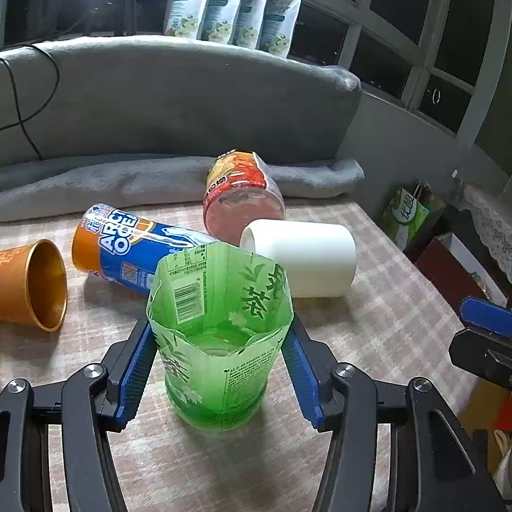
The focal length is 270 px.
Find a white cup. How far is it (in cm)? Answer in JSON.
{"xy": [304, 258], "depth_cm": 21.7}
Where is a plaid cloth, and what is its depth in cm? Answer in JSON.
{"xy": [380, 351], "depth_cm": 22.6}
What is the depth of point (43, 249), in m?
0.191
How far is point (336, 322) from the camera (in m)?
0.248
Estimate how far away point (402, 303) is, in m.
0.277
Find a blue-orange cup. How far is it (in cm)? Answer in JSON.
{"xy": [136, 248], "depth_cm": 19.8}
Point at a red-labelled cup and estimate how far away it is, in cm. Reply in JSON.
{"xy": [242, 191], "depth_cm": 24.8}
